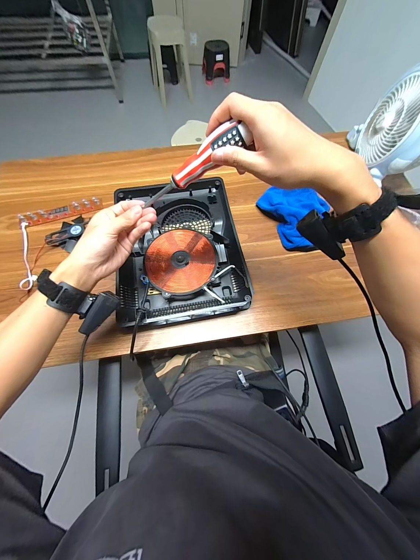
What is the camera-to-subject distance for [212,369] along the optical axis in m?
0.526

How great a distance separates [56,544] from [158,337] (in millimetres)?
278

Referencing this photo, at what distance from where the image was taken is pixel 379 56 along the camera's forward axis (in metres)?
1.402

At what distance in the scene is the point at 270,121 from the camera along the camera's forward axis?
202 millimetres

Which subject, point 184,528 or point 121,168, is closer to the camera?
point 184,528

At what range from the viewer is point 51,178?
23.44 inches

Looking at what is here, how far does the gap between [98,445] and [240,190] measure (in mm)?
709

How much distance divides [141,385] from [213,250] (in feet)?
1.219

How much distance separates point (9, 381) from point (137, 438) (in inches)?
14.47

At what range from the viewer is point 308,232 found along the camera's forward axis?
270 mm

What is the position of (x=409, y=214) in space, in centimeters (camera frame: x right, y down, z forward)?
(57.1, -18.8, 59.3)

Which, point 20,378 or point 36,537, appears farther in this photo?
point 20,378

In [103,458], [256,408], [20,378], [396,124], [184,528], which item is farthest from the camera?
[396,124]

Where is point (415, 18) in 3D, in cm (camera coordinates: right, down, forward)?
(115.4, -147.2, 116.4)

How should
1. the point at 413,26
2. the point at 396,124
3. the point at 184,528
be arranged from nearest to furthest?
1. the point at 184,528
2. the point at 396,124
3. the point at 413,26

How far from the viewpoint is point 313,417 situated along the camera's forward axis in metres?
0.549

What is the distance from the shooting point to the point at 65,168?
60.8 centimetres

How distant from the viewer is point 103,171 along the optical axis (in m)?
0.606

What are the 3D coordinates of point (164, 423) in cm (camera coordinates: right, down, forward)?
(-9.3, 29.5, 42.6)

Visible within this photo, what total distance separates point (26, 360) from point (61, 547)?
0.200 meters

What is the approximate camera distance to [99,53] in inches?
69.76

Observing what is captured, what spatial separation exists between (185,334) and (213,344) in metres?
0.143

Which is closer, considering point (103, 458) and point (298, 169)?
point (298, 169)
